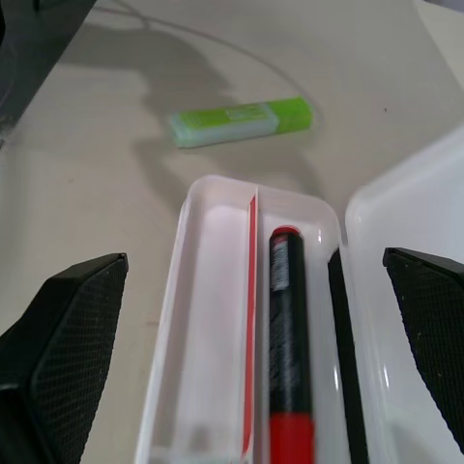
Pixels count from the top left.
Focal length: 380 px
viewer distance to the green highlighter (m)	0.25
